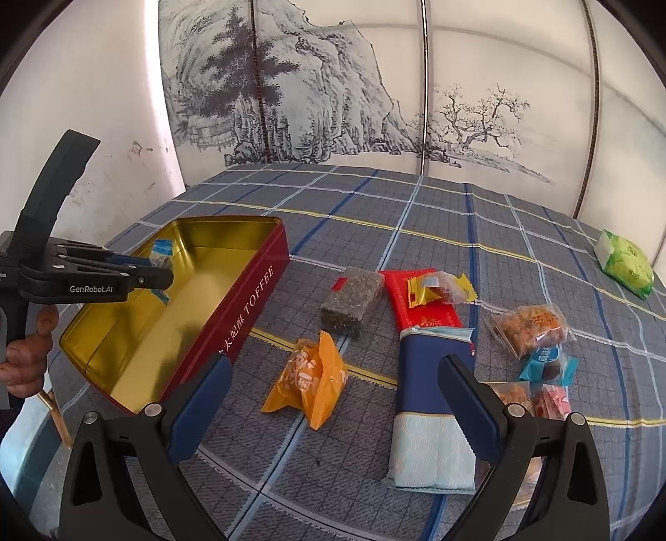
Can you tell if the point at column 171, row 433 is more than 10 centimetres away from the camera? no
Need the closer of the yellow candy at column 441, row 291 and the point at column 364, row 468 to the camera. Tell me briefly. the point at column 364, row 468
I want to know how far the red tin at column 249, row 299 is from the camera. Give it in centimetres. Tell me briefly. Looks like 20.8 centimetres.
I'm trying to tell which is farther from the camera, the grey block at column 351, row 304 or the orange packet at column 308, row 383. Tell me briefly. My answer is the grey block.
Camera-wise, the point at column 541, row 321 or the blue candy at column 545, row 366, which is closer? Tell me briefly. The closer one is the blue candy at column 545, row 366.
